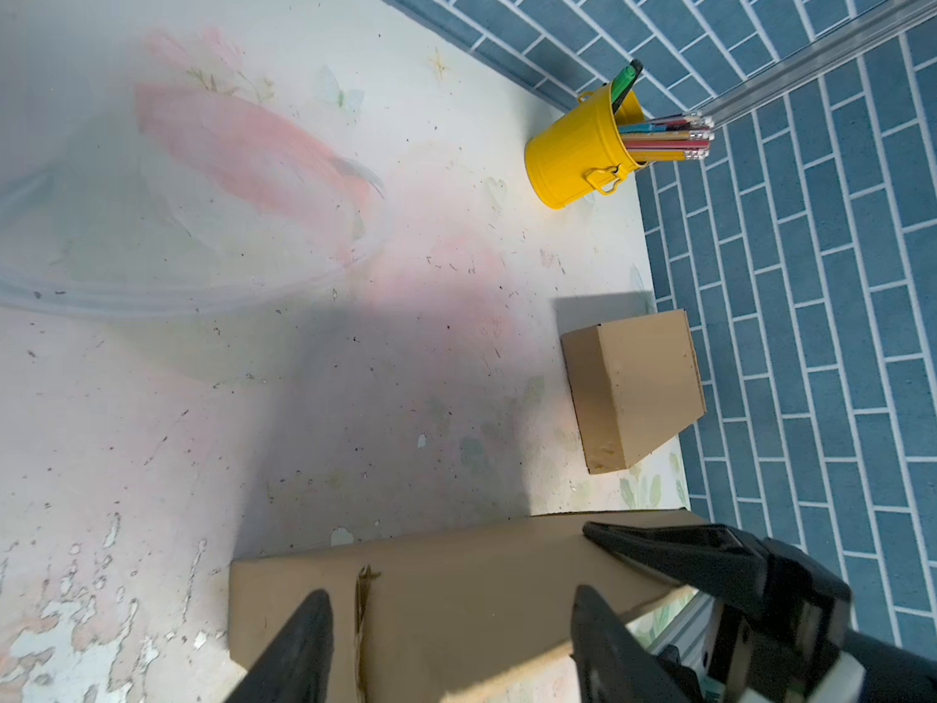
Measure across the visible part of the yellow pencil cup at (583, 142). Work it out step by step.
Physical size ≈ 10.2 cm
Edge pixels: (561, 117), (620, 183)
Size in the image = √((620 - 561)² + (183 - 117)²) = 89 px
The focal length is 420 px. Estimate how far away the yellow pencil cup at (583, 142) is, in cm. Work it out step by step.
Distance = focal length · physical size / size in the image = 420 · 10.2 / 89 = 48.1 cm
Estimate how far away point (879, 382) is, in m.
0.58
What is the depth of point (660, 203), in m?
0.81
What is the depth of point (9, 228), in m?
0.22
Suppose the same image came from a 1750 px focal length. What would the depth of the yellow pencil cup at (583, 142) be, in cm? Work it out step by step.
Distance = focal length · physical size / size in the image = 1750 · 10.2 / 89 = 200.6 cm
